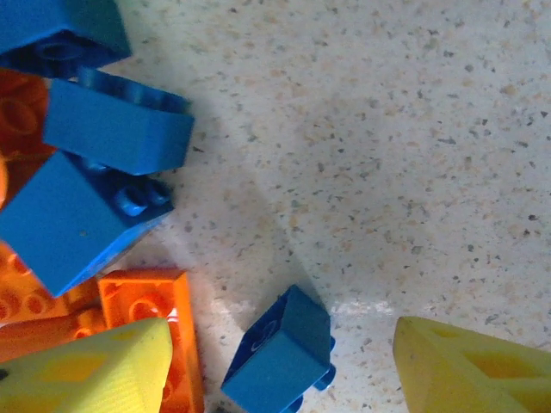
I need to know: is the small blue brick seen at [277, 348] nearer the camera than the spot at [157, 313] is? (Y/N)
Y
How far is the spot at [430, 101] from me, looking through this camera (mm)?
108
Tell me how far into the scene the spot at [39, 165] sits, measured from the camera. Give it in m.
0.115
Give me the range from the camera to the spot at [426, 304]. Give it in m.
0.122
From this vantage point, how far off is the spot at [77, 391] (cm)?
5.7
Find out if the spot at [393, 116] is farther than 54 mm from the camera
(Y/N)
Y
